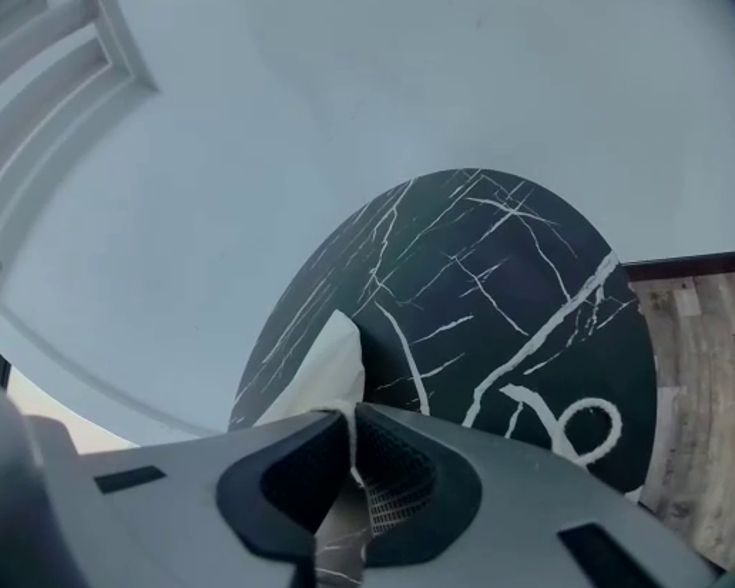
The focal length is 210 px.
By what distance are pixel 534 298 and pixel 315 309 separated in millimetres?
363

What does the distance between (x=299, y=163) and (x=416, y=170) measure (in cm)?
39.7

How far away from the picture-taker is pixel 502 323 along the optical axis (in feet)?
0.493

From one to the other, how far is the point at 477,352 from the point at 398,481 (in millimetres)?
114

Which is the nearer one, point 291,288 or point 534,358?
point 534,358

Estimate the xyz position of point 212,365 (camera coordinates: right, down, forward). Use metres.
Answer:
(-0.477, 0.219, 0.550)

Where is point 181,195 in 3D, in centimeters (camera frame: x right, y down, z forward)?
(-58.6, -32.1, 51.3)

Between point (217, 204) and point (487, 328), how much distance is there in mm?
796

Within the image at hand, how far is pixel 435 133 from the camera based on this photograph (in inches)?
16.76

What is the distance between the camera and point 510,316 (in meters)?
0.148

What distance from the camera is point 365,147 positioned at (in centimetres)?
52.5

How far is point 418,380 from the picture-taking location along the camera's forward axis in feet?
0.583

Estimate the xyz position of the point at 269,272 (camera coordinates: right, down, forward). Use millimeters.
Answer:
(-332, -75, 688)

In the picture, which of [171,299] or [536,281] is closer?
[536,281]

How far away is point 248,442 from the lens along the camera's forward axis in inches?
2.33

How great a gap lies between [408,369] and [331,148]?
641 mm

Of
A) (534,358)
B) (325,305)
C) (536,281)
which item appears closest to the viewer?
(534,358)

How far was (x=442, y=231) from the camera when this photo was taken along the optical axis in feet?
0.852

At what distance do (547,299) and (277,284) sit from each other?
2.368 ft

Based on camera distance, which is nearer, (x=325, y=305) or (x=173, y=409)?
(x=325, y=305)

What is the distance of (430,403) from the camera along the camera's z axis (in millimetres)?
158

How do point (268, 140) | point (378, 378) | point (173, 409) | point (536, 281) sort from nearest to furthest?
point (536, 281), point (378, 378), point (173, 409), point (268, 140)

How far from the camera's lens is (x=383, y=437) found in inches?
3.15
